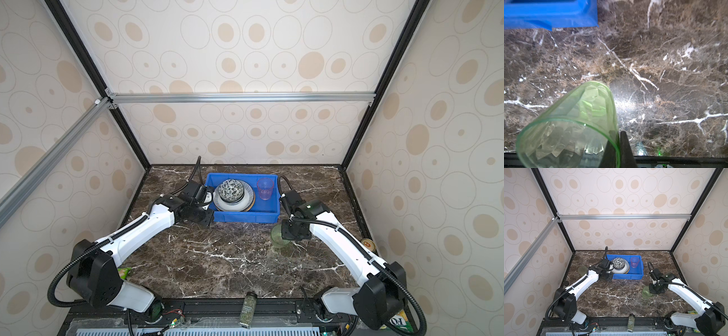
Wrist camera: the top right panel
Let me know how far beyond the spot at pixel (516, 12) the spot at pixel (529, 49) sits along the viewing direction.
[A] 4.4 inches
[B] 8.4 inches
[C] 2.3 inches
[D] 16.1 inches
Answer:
A
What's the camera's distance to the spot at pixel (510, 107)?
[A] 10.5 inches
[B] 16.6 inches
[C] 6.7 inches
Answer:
A
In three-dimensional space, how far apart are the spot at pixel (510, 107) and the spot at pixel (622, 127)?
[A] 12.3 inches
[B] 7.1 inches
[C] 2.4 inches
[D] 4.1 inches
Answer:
A
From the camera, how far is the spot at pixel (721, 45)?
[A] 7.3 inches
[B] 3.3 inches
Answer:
A
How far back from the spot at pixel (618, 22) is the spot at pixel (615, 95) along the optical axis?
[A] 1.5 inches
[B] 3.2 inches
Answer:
A
